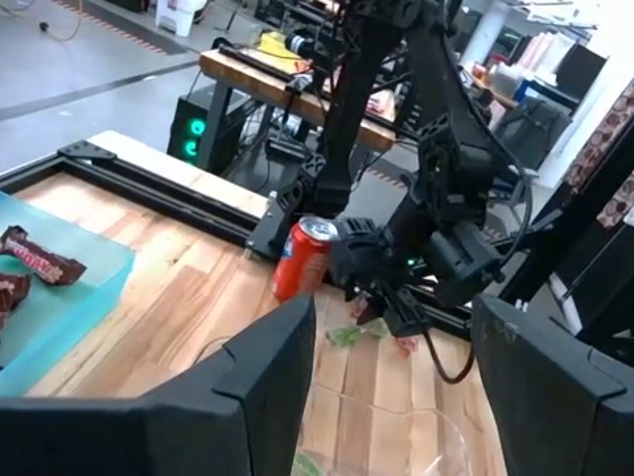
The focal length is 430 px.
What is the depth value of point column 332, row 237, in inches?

about 22.4 inches

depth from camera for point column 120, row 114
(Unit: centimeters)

about 294.6 centimeters

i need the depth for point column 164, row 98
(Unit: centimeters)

about 343.4 centimeters

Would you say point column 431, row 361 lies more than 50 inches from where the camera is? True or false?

false

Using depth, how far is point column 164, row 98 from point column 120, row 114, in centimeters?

about 56.7 centimeters

